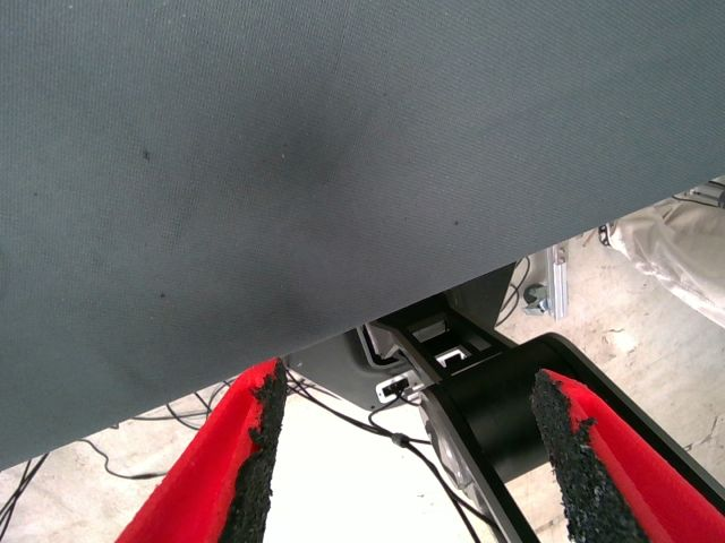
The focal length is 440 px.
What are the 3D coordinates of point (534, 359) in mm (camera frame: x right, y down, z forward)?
(179, 90, 478)

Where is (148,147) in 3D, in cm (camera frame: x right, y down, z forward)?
(-6.4, -3.7, 12.7)

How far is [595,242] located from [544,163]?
1290 mm

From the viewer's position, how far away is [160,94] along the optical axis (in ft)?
0.402

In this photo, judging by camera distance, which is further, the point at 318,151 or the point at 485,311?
the point at 485,311

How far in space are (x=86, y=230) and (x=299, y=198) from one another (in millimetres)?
65

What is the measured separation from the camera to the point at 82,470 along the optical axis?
1.130 meters

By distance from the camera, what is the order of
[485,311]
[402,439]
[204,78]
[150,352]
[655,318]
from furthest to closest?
[655,318]
[485,311]
[402,439]
[150,352]
[204,78]

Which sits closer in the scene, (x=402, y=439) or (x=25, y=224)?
(x=25, y=224)

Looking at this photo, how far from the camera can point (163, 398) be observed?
0.162 m

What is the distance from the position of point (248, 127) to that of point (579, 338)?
154.1cm

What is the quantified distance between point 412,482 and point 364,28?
1563 mm

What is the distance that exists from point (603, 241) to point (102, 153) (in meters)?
1.422

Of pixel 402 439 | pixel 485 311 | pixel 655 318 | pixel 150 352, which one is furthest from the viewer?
pixel 655 318

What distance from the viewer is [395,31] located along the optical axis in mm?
133

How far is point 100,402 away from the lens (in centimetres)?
15.5

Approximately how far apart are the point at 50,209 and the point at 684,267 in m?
1.291

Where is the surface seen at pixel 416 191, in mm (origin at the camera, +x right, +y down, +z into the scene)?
(17, -30, 158)

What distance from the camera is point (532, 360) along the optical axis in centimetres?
47.7

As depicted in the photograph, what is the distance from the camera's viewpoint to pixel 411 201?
0.524 feet

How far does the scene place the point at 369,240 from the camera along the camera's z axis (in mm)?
161

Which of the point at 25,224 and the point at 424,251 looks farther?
the point at 424,251

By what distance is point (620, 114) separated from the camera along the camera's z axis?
0.170m
